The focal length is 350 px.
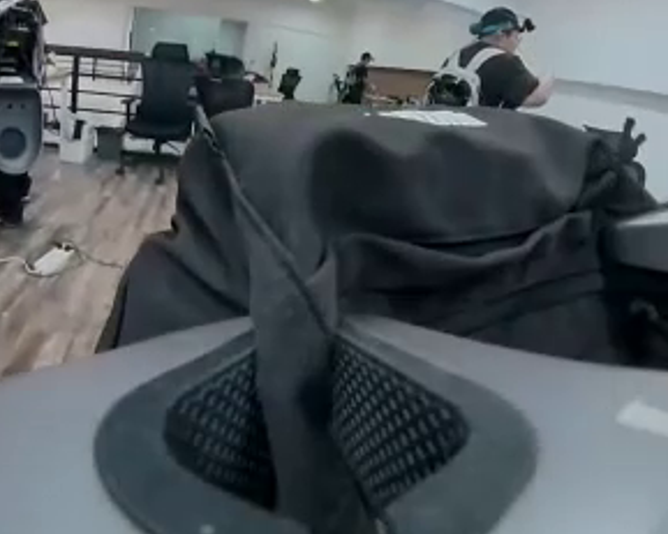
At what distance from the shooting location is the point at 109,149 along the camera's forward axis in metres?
2.790

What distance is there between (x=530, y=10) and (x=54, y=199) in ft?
17.498

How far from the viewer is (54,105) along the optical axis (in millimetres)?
2649

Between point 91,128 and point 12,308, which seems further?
point 91,128

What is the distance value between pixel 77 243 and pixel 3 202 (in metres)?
0.590

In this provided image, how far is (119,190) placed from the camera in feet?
7.740

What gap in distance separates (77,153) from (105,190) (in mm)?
760

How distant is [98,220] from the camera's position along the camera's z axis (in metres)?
1.967

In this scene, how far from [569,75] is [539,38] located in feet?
2.085

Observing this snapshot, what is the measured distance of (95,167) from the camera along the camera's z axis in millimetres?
2614

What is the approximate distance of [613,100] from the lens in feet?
9.294

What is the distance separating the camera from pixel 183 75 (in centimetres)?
257.4

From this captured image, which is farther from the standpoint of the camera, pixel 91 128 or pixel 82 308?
pixel 91 128

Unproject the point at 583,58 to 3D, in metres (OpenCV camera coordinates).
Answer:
(2.818, -2.031, 2.901)

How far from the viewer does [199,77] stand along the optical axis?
6.998 feet

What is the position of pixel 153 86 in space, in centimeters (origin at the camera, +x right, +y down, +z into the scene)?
(-162.2, -151.2, 255.0)

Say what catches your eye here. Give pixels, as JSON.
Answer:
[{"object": "bag", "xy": [417, 209]}]
